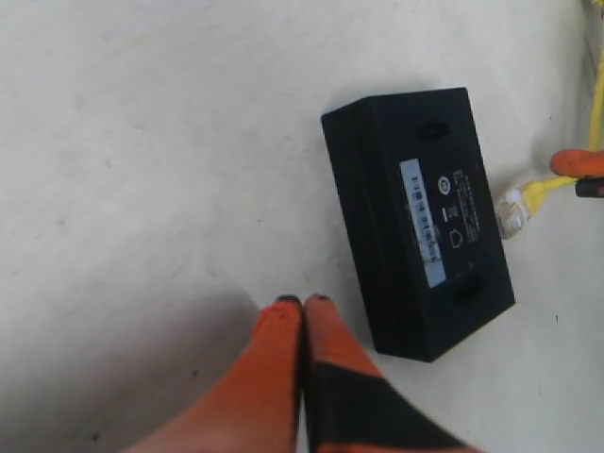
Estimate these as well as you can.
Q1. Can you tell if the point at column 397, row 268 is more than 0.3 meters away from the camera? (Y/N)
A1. N.

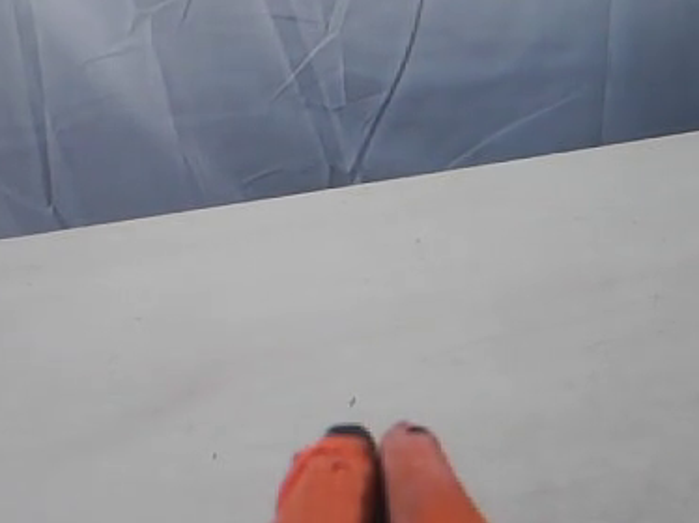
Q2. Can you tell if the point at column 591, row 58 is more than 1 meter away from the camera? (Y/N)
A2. N.

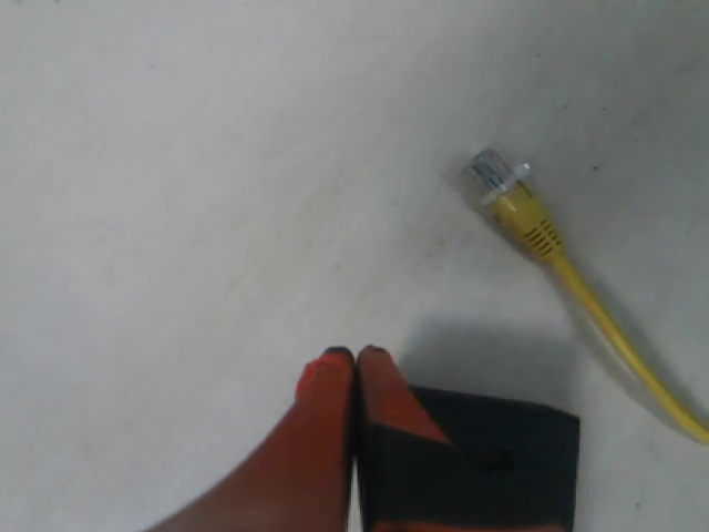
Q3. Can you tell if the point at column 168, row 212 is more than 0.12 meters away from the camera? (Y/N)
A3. Y.

